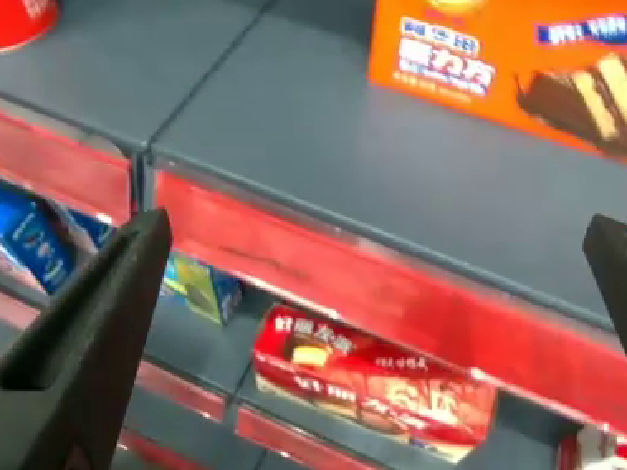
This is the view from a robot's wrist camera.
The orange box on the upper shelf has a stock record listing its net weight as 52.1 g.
The spot at pixel (384, 0) closer than the spot at pixel (187, 340)?
Answer:
yep
I need the actual distance from the spot at pixel (219, 199) to the spot at pixel (237, 110), not the on-screen one.
Answer:
0.056 meters
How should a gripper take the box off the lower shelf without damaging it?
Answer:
Reach in beneath the upper shelf's front edge, grip the box gently by its sides so it isn't crushed, and draw it straight out.
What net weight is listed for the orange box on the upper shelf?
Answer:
The listed net weight of the orange box is 52.1 g.
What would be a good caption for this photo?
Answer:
A gripper's view of boxed snacks on grey shelves with red edging.
Using depth, how far is the orange box at (594, 55) from the spot at pixel (71, 172)?
Answer:
0.265 meters
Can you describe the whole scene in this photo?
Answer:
The photo looks down at grey store-style shelves with red strips along their front edges, holding a few packaged snacks. An orange box with a picture of a chocolate-coated wafer is on the upper shelf, and a red box with Chinese lettering is on the shelf below, near some blue packages. Dark gripper fingers show at the left and right edges.
Range to the orange box at (594, 55)?
Answer:
0.236 meters
